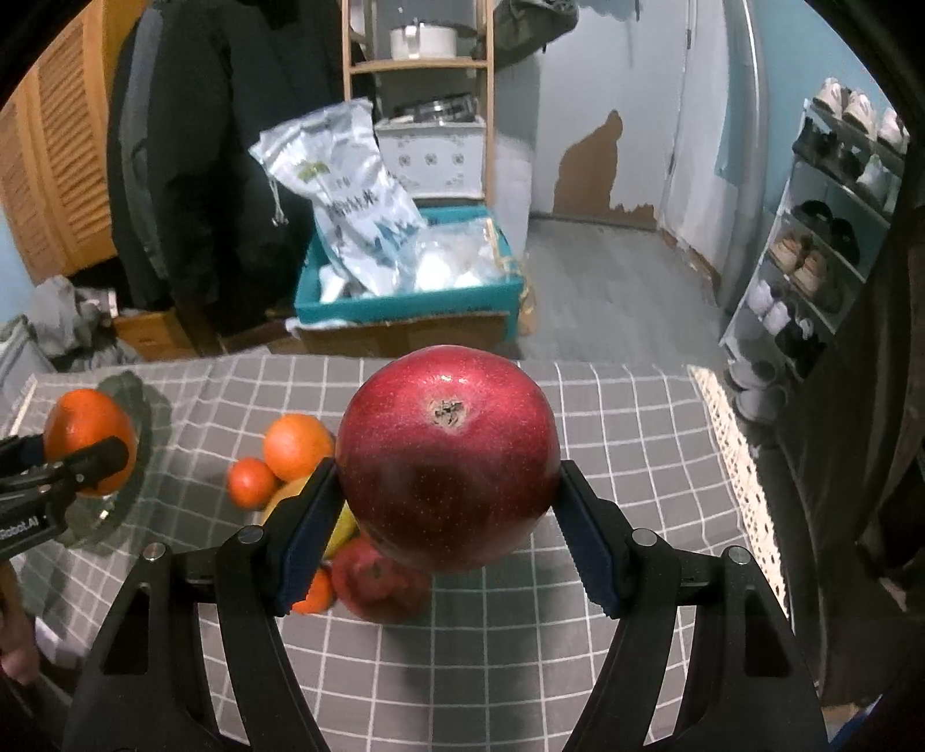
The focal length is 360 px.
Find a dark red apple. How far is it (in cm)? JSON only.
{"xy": [448, 442], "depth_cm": 8.3}
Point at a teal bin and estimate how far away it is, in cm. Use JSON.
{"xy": [502, 296], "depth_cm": 52.5}
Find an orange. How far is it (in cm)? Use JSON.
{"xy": [296, 442], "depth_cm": 26.7}
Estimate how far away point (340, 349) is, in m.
0.559
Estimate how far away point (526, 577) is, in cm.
24.7
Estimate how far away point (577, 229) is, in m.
1.468
